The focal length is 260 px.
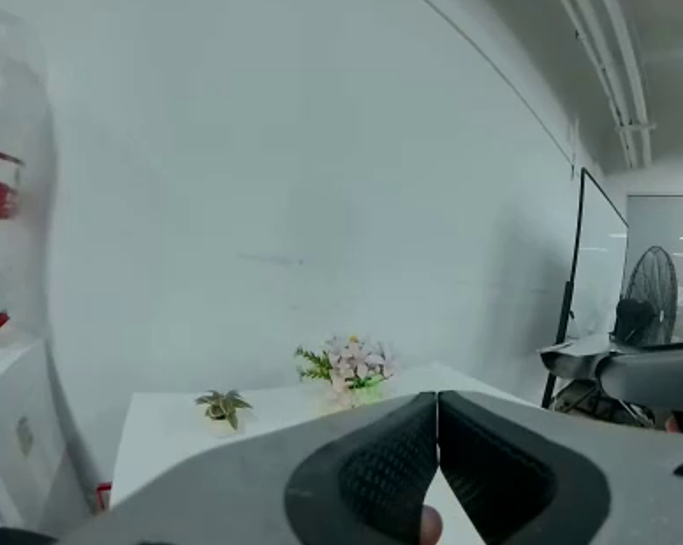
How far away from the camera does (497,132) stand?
40.33 inches

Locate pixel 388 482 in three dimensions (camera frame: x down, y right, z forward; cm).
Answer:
(6.9, 1.0, 7.4)

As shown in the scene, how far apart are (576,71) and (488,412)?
3.132 metres

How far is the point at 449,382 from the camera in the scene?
747 mm

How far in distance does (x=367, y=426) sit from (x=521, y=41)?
2114mm

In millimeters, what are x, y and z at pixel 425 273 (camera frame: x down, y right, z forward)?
(4, 293, 916)

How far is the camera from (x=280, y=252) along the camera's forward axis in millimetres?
691

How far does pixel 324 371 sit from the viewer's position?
559 mm

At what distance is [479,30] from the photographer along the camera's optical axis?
0.885 m

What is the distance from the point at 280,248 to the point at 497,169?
1.038m

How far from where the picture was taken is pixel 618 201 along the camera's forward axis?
6.584 ft

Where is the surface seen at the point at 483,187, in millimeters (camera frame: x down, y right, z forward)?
(-386, 605, 1018)

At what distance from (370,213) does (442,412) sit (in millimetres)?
736

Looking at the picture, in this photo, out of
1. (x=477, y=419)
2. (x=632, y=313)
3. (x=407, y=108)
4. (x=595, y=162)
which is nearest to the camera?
(x=477, y=419)

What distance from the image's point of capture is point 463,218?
98.2 centimetres

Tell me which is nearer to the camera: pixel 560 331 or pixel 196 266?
pixel 196 266

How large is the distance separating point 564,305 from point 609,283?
922 mm

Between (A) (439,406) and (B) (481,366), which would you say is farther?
(B) (481,366)

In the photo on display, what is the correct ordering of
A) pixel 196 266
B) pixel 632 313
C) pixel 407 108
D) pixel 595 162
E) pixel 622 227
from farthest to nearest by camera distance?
pixel 595 162
pixel 622 227
pixel 632 313
pixel 407 108
pixel 196 266

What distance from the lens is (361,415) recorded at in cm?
9.0

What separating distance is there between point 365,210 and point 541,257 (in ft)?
4.390

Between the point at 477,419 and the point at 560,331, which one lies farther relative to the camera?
the point at 560,331

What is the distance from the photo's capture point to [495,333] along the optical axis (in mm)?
1191
